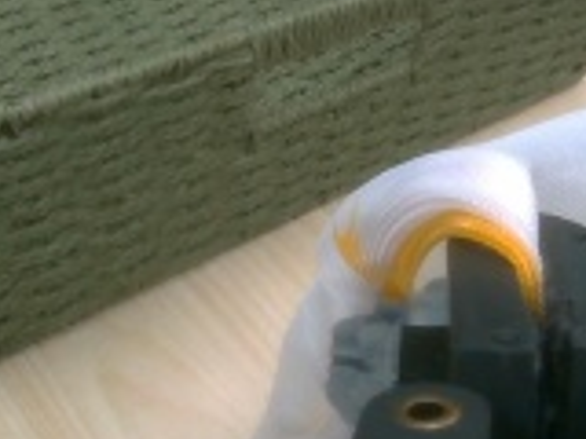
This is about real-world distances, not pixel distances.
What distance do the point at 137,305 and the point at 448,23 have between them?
0.177 m

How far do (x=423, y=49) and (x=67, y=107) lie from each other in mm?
150

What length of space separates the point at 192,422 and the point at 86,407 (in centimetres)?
4.0

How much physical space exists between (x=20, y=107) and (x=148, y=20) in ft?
0.682

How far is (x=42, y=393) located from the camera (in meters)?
0.325

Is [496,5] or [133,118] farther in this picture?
[496,5]

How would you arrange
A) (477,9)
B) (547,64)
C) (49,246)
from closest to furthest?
(49,246) → (477,9) → (547,64)

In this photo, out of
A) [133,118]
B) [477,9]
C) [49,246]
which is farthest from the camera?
[477,9]

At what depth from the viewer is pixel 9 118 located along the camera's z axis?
9.87 inches

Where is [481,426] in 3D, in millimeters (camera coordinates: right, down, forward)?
(16, 18, 66)

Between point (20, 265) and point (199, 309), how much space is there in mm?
78

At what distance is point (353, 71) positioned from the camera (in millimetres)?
367

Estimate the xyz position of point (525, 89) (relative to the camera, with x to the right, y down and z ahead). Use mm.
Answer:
(125, -70, 415)

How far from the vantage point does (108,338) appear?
0.340 metres

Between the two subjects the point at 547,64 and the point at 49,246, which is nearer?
the point at 49,246

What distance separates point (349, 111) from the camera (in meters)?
0.341

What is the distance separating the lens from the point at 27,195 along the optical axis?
0.277m

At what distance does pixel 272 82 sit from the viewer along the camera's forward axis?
0.340 metres

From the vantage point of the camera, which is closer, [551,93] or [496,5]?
[496,5]

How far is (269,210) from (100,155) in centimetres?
9.6

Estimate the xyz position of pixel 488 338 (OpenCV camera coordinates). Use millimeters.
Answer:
(20, 12, 79)

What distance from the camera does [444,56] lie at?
13.81 inches

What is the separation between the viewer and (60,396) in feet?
1.067
